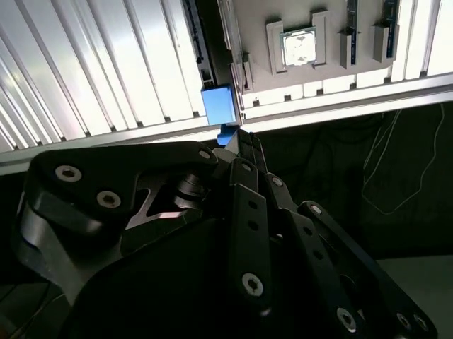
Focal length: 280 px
What width must the gripper clear to close on the processor chip?
1.4 inches

What distance separates the processor chip from the camera?
11.8 inches

